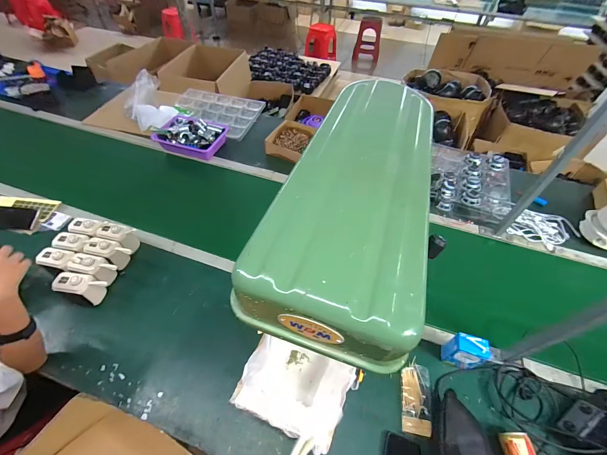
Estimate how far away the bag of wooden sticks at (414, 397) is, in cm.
65.2
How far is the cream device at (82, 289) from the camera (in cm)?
73.3
